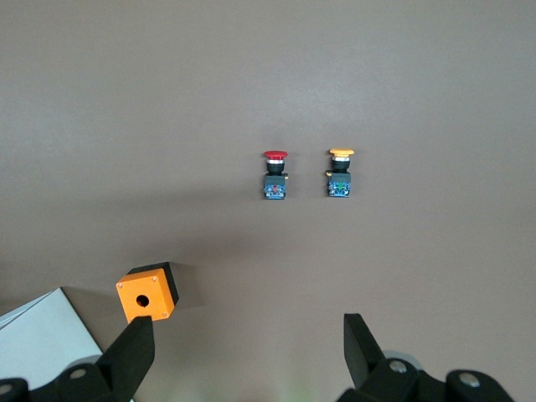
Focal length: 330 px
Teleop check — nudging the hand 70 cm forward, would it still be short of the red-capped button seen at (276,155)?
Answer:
No.
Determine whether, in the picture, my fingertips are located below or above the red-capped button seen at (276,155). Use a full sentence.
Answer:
In the picture, the fingertips are below the red-capped button seen at (276,155).
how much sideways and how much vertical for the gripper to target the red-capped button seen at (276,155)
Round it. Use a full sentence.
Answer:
To face the red-capped button seen at (276,155) head-on, the hand should translate 3 cm right and 9 cm up.
